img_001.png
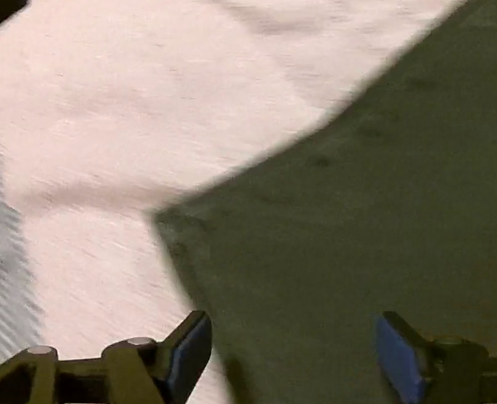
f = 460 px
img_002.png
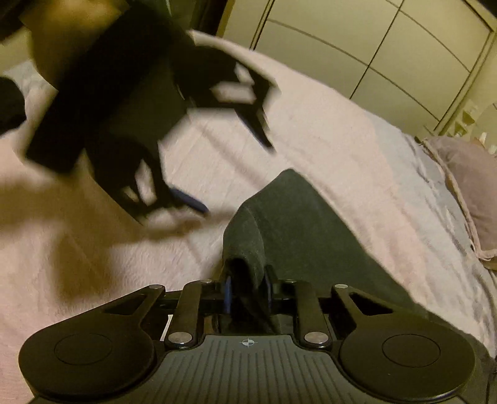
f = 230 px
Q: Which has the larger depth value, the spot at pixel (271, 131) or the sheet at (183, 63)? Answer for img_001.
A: The sheet at (183, 63).
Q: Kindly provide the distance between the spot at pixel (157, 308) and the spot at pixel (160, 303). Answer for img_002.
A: 0.3 cm.
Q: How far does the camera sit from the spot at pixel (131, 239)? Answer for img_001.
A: 25.1 cm.
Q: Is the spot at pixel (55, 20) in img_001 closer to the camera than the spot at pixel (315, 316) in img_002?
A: No.
